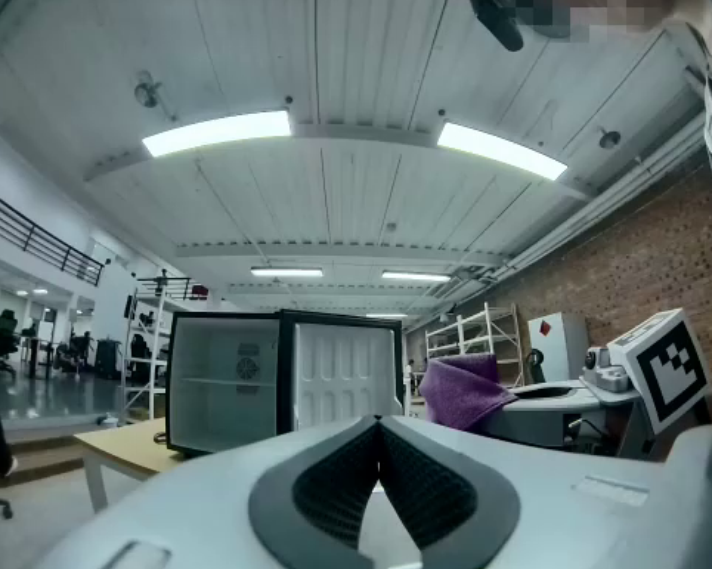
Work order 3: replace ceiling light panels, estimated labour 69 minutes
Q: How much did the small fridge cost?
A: The photo doesn't show the fridge's price, so I can't tell.
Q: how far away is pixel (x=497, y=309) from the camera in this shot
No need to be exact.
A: 357 centimetres
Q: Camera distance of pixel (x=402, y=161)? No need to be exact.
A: 200 centimetres
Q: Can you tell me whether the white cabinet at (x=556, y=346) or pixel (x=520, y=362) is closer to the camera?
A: The white cabinet at (x=556, y=346)
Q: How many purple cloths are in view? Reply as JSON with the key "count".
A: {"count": 1}
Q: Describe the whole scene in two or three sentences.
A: The view looks across a large indoor workspace with a high white ceiling, bright light panels and a brick wall on the right. An open, empty mini fridge sits on a table in the middle, with white shelving racks behind it. A grey and black gripper fills the bottom of the view, and a purple cloth and a cube with a black-and-white marker are on the right.
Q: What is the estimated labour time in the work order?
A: 69 minutes
